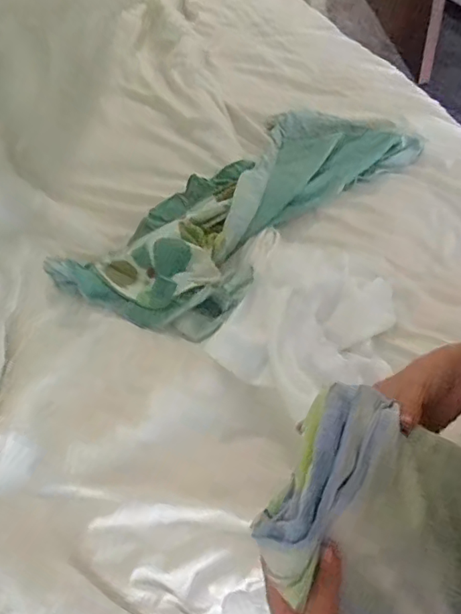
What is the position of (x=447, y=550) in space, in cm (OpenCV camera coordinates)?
(16.1, 18.0, 37.4)

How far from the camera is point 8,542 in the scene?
0.634 meters

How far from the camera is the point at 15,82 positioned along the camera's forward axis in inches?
45.07

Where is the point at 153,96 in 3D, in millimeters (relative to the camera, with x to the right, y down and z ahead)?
(-166, -456, 1116)

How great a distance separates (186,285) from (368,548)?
0.616 meters

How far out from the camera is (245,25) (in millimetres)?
1220

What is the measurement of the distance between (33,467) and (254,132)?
0.749m

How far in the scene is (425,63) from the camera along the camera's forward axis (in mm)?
1834

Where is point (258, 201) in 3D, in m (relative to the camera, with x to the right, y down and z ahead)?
(0.051, -0.191, 0.929)

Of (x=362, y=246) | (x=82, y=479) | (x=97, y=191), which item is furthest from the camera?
(x=97, y=191)

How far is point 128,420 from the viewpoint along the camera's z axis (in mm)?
765

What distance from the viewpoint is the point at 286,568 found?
13.03 inches

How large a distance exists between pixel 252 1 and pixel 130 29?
0.319 metres

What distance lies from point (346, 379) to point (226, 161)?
1.664 feet

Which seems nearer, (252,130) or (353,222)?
(353,222)

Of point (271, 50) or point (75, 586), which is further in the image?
point (271, 50)

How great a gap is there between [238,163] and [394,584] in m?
0.819

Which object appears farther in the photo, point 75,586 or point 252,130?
point 252,130

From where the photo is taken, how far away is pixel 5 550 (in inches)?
24.73

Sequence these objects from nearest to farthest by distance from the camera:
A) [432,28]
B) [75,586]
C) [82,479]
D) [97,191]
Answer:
[75,586] → [82,479] → [97,191] → [432,28]

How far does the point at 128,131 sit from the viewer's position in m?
1.119

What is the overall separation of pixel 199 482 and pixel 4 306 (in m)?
0.436

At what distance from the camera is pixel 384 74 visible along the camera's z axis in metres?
1.097
